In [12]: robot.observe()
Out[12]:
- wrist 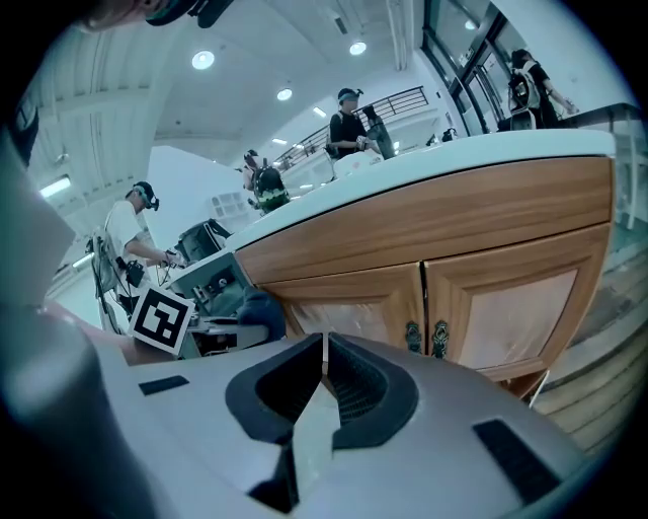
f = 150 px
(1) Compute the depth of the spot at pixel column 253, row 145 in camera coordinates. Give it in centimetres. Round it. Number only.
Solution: 456
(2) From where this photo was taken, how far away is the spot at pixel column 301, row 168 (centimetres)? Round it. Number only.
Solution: 528
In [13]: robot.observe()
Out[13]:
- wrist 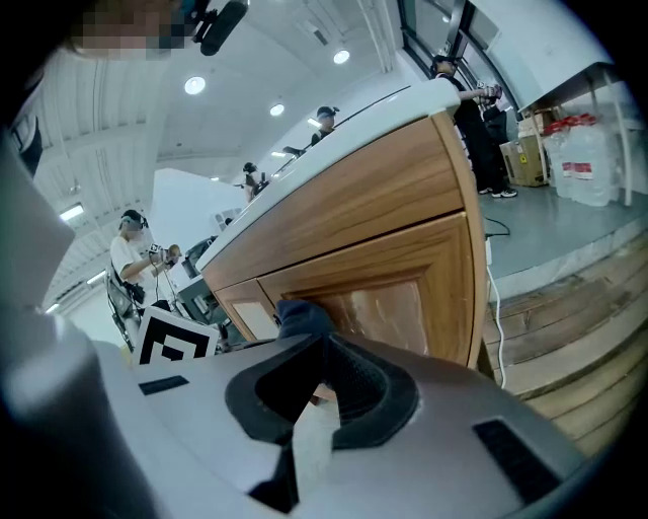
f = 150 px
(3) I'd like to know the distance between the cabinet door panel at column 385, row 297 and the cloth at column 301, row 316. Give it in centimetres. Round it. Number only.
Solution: 11
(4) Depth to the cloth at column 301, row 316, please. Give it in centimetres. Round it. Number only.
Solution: 19
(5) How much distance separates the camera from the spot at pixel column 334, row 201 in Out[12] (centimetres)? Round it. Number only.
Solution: 15
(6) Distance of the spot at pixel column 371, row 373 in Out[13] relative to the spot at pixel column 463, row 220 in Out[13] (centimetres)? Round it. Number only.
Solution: 12
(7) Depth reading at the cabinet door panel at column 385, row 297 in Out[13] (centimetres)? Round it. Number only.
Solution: 16
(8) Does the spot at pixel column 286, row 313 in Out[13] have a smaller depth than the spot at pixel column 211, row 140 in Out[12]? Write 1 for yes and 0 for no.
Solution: 1
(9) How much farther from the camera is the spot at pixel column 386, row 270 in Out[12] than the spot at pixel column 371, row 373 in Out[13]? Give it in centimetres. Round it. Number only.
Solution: 9
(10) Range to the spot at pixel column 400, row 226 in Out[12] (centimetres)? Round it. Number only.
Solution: 13
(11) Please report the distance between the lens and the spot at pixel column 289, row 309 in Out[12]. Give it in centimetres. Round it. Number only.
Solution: 27
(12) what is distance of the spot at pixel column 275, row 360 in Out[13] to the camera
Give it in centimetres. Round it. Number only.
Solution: 7
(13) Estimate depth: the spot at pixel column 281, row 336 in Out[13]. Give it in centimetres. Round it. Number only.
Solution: 17
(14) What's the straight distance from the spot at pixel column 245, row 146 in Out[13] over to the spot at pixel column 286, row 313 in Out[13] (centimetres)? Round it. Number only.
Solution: 653
